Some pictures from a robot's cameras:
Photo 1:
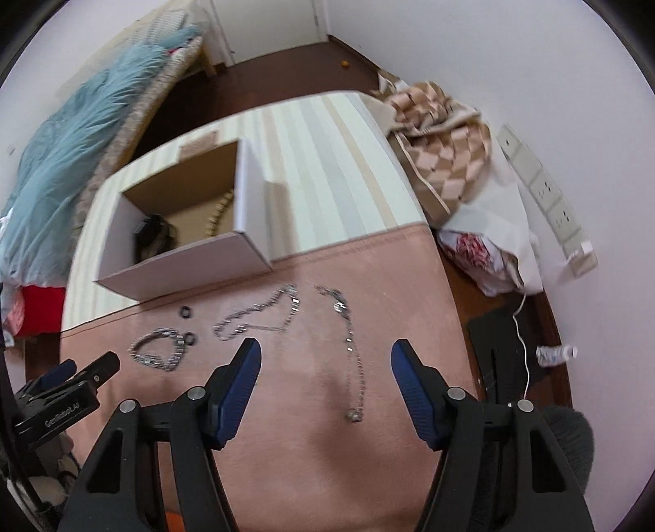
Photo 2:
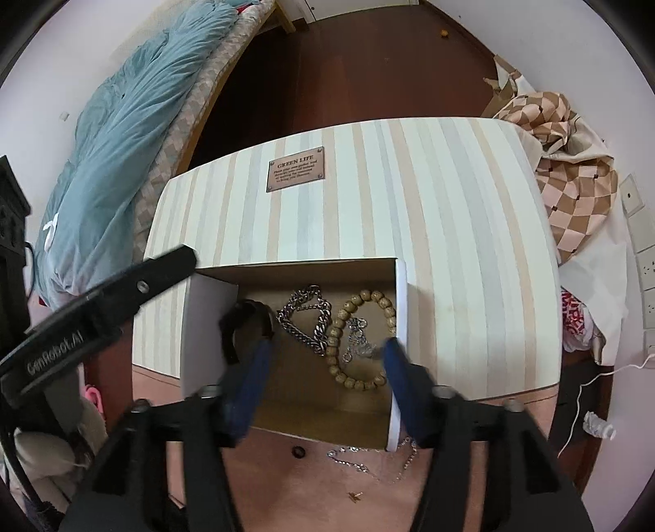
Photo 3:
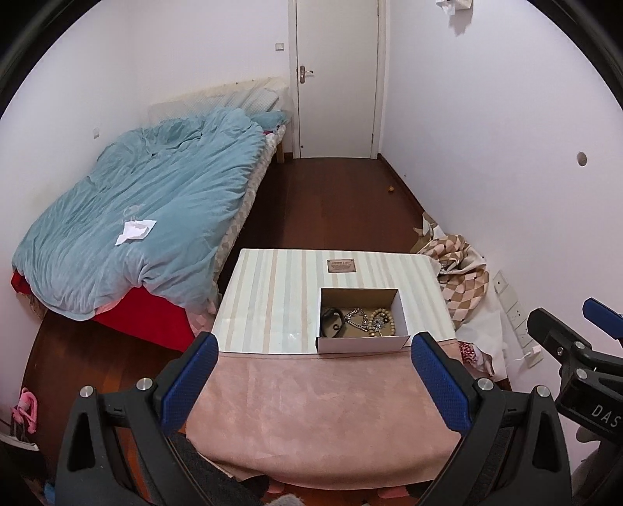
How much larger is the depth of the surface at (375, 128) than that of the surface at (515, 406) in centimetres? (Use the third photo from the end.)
24.0
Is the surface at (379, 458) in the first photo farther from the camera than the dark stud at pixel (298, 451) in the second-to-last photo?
no
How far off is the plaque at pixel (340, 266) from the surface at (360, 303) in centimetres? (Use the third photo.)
14.8
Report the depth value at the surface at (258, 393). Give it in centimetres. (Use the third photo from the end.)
19.3
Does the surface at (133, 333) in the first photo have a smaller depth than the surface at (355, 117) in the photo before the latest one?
yes
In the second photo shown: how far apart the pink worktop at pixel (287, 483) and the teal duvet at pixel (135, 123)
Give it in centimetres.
69.0
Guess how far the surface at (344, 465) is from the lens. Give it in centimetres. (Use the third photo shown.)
30.4
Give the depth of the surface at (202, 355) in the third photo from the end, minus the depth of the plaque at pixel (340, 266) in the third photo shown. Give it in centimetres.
-44.6
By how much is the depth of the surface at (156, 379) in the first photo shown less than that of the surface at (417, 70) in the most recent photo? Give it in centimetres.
99.0
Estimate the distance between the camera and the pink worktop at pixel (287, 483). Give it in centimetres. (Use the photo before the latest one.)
20.1
